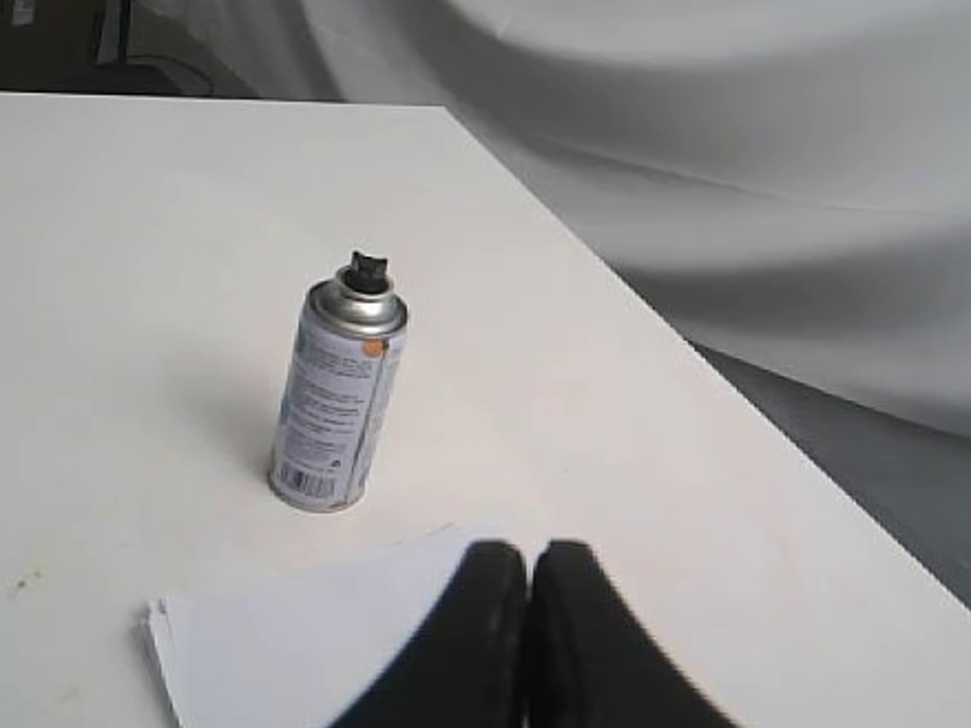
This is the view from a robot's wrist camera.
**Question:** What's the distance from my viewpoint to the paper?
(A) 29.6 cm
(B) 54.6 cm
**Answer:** (B)

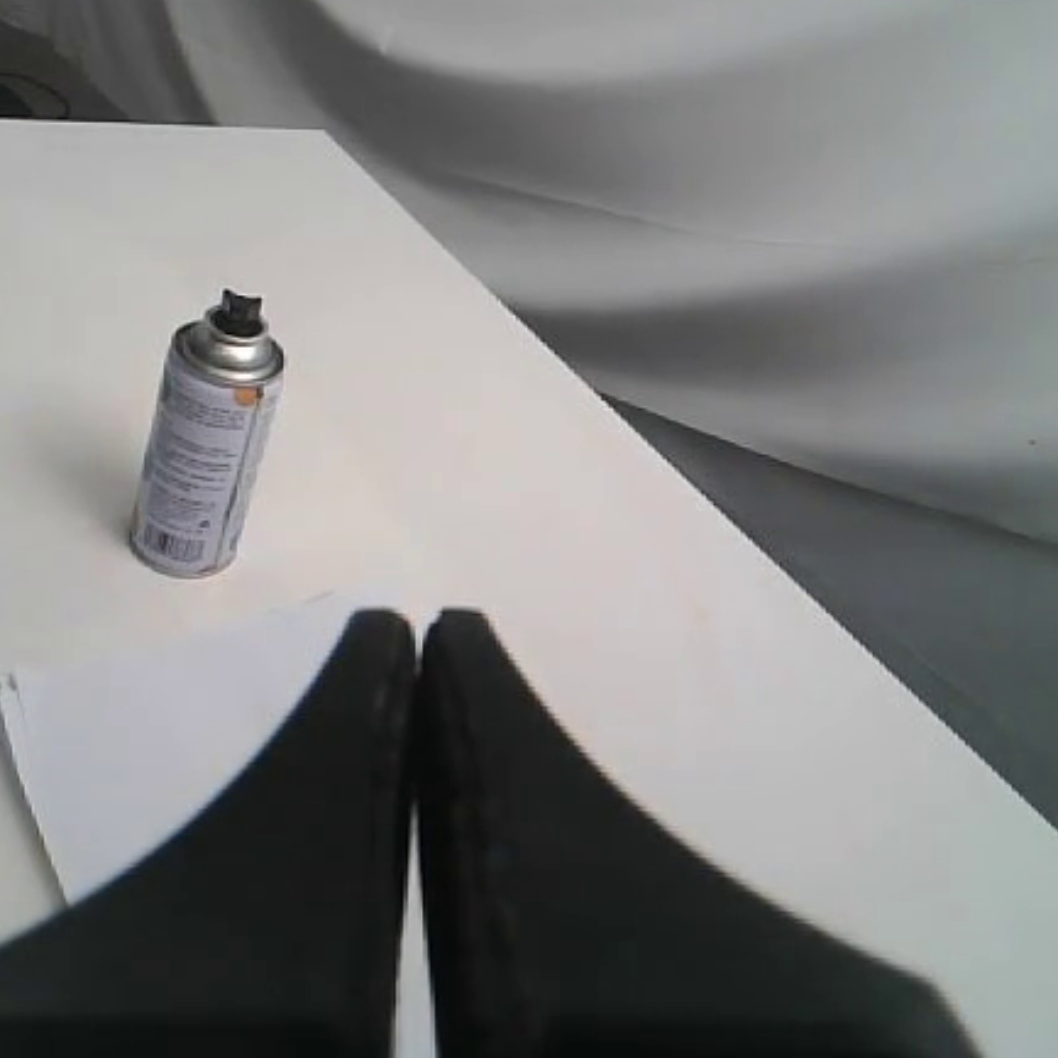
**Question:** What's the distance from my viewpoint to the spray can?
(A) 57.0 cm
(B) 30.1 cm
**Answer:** (A)

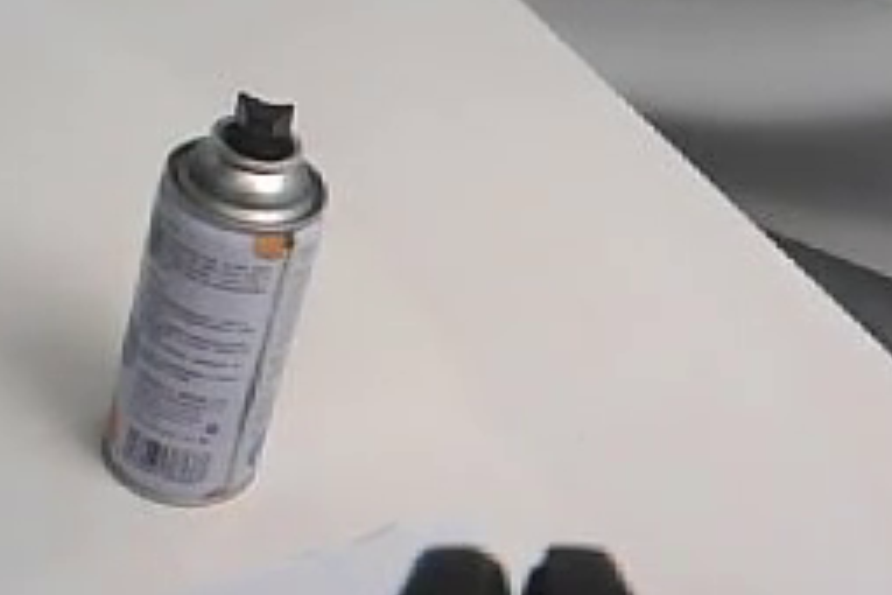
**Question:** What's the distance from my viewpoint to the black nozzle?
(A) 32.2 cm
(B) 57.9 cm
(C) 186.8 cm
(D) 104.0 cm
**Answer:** (B)

